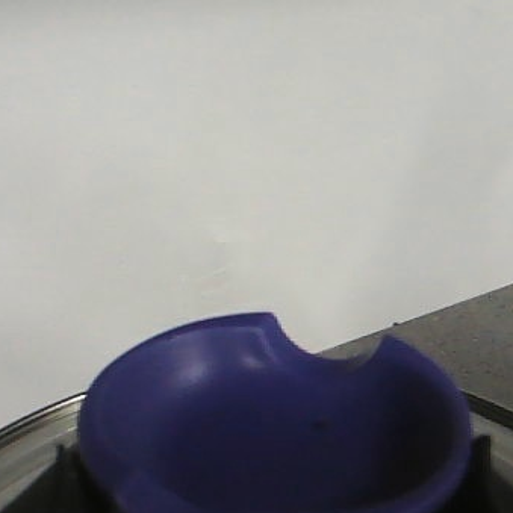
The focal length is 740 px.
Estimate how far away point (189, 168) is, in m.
0.390
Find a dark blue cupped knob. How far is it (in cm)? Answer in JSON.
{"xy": [274, 442], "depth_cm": 11.7}
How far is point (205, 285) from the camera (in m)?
0.430
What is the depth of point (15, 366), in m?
0.388
